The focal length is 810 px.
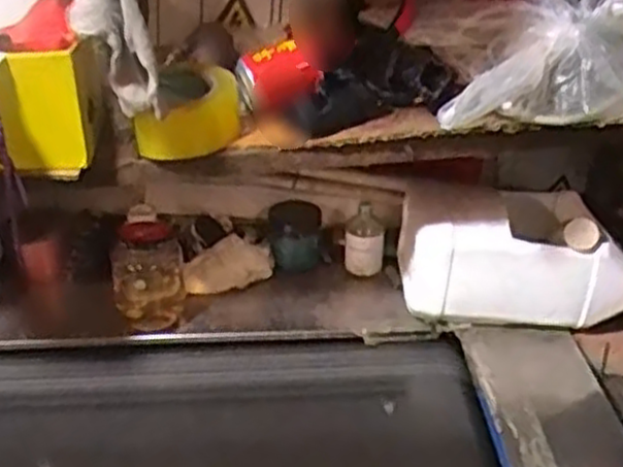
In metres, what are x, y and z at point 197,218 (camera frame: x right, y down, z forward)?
(-0.161, -0.022, 1.139)

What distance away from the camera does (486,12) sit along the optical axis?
0.844 m

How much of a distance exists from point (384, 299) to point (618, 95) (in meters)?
0.396

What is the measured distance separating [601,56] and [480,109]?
0.142m

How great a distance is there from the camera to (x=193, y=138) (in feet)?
2.795

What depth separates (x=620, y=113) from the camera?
0.813 meters

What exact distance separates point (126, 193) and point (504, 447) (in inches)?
22.18

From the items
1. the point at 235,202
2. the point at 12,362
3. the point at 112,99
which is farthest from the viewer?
the point at 235,202

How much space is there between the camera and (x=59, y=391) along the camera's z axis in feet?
3.028

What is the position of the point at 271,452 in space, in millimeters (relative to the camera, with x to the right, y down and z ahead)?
(-40, 221, 820)

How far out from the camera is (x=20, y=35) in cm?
90.2

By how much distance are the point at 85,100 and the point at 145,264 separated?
9.09 inches

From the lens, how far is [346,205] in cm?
114.9

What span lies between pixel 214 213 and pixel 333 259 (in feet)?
0.595

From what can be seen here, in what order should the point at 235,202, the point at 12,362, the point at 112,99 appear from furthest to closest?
1. the point at 235,202
2. the point at 12,362
3. the point at 112,99

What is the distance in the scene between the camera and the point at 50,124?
81.5 cm

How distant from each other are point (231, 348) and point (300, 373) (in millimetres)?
96

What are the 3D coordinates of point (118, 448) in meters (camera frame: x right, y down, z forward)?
(-0.196, 0.218, 0.817)

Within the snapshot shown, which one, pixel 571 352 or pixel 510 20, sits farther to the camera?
pixel 571 352

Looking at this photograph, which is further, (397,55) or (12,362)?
(12,362)

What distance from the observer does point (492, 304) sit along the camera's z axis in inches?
38.55

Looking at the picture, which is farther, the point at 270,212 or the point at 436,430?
the point at 270,212

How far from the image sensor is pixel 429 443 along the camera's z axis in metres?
0.827
